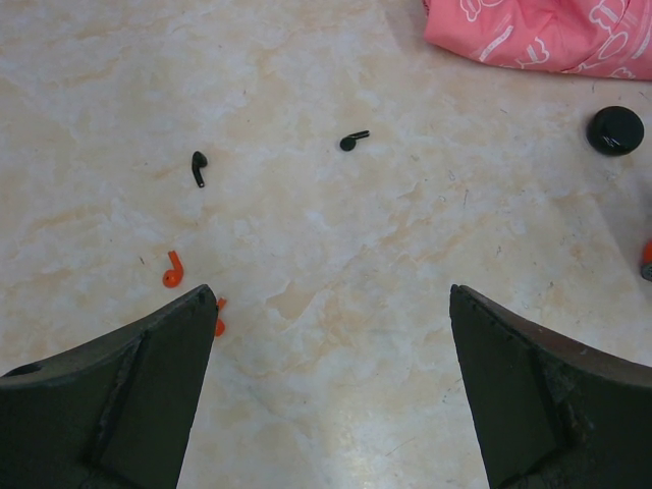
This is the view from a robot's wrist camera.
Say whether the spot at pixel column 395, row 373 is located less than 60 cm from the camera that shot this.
yes
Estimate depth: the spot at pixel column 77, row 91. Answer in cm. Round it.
It's 39 cm away.
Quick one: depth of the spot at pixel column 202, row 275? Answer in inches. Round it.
The depth is 13 in.
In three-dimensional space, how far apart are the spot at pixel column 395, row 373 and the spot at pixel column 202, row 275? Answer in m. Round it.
About 0.18 m.
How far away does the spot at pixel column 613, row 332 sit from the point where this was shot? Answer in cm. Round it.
It's 34 cm away.
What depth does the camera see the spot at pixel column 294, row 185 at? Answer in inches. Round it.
Roughly 14 in from the viewpoint.
